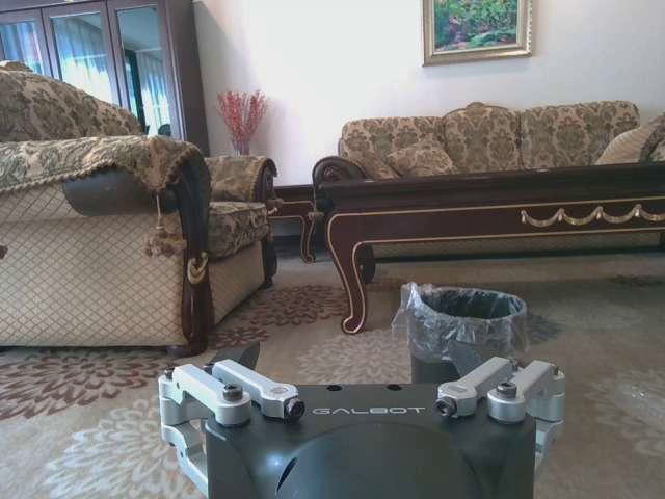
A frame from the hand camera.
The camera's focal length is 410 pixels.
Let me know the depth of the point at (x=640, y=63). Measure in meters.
Roughly 2.951 m

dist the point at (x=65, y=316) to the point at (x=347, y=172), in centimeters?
Roughly 163.4 cm

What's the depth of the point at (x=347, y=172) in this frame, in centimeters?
Roughly 243.3 cm

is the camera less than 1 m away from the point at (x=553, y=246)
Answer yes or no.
No

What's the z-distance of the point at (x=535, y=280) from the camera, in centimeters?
Roughly 192.2 cm

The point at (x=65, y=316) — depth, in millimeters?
Roughly 1257 mm

